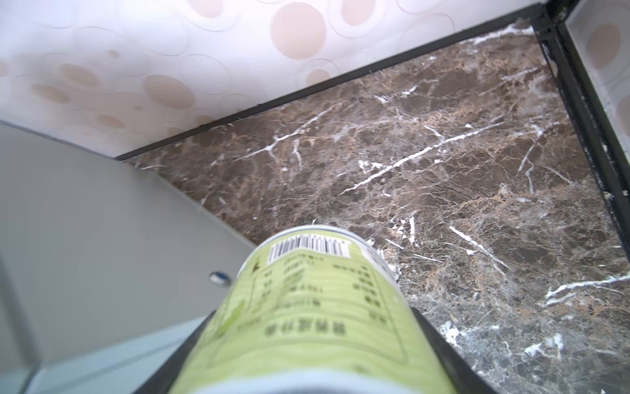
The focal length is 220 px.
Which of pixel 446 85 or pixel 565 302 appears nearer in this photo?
pixel 565 302

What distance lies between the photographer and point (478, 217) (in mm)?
330

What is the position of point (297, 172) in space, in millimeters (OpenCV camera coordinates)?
(-37, -43, 461)

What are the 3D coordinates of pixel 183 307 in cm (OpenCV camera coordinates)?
(-11.9, 9.6, 20.0)

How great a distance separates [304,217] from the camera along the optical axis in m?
0.43

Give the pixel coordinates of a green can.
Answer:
[307, 324]

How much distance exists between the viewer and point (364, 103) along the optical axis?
438 mm

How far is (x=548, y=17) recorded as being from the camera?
0.37m

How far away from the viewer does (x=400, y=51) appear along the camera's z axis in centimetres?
44.7

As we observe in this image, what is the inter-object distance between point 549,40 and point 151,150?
36.59 inches

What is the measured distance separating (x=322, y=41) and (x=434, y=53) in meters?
0.21

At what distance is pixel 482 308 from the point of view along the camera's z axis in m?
0.30

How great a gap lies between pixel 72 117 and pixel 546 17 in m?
1.03

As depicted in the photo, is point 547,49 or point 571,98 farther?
point 547,49

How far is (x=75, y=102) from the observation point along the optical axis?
52.2 centimetres

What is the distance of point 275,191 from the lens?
18.50 inches

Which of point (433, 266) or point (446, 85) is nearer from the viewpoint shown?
point (433, 266)

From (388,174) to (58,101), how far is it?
0.76m
